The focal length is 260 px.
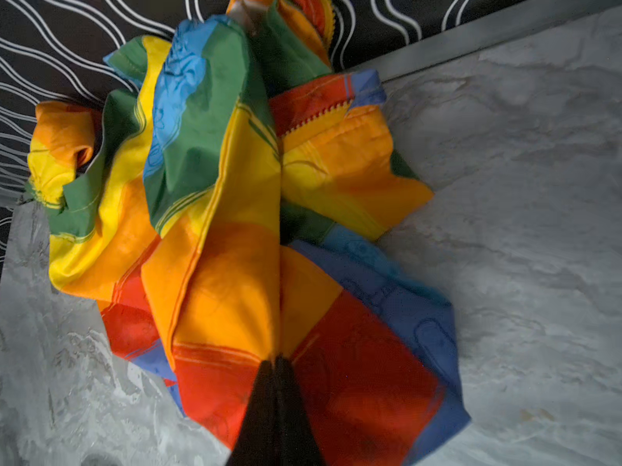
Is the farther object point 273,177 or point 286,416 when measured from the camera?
point 273,177

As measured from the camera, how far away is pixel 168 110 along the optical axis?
16.0cm

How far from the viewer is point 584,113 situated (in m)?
0.152

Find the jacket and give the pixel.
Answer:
[229,282]

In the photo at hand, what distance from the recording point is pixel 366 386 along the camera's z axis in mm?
103

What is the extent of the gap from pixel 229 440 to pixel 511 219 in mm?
168

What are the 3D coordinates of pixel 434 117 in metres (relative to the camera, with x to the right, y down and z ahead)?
(0.076, -0.069, 0.177)

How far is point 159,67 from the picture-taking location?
0.184 metres

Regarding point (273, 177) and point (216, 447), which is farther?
point (216, 447)

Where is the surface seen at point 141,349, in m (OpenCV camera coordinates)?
(-0.148, 0.095, 0.210)

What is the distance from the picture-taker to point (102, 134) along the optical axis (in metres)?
0.203

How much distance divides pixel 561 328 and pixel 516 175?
0.074 m

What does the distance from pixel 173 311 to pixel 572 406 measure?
0.600ft

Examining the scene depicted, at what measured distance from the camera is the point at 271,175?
140mm

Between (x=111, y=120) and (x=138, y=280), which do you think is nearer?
(x=138, y=280)

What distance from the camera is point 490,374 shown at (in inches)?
5.92

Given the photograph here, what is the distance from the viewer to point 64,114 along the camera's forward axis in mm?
211

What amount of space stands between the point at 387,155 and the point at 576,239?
9.6 cm
